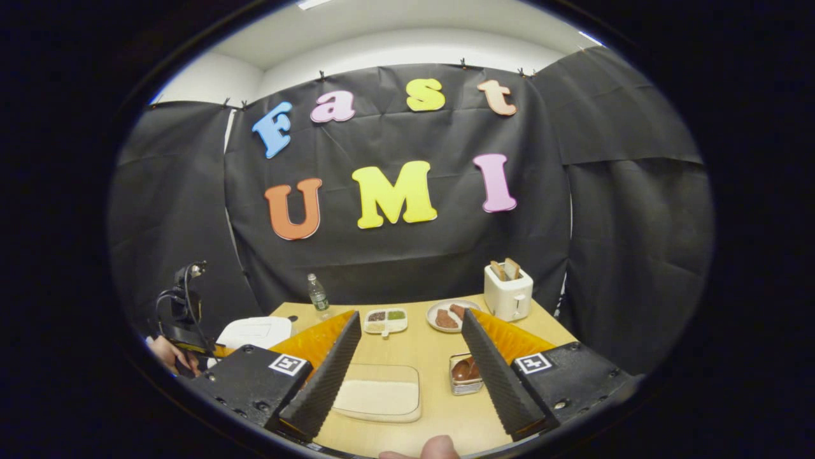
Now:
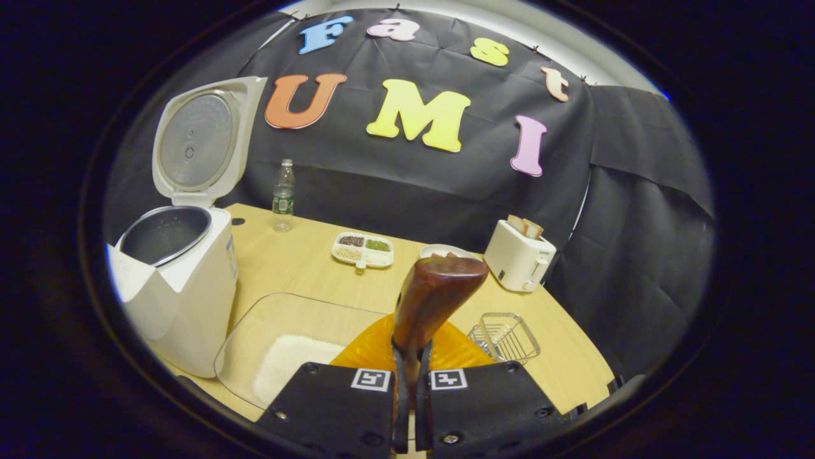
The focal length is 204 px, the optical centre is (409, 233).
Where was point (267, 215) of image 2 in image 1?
[311, 309]
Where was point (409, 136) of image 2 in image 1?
[392, 220]
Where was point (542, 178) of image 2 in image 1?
[519, 206]
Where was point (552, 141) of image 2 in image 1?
[517, 164]
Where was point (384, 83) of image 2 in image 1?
[353, 176]
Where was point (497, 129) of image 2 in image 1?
[462, 180]
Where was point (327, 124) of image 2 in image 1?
[326, 228]
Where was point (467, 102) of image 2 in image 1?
[427, 166]
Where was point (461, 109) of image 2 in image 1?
[424, 176]
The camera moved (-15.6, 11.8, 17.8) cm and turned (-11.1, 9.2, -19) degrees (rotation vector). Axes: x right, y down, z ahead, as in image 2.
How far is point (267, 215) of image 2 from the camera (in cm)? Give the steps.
In image 1: (311, 309)
Lens distortion: too large to triangulate
Depth by eye ≈ 58.9 cm
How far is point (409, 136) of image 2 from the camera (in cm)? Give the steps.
In image 1: (392, 220)
Lens distortion: too large to triangulate
Depth by eye ≈ 65.5 cm
